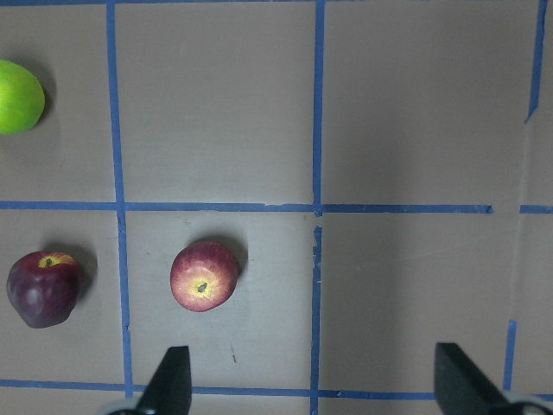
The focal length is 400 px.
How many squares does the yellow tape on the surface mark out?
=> The tape is blue, not yellow.
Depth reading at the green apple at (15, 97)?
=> about 40.9 cm
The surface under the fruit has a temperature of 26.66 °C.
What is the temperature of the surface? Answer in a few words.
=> 26.66 °C
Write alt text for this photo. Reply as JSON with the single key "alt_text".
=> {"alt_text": "Three pieces of fruit on a grey surface marked with a grid of blue tape, with dark gripper fingers at the bottom edge."}
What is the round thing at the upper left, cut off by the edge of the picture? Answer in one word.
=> Apple
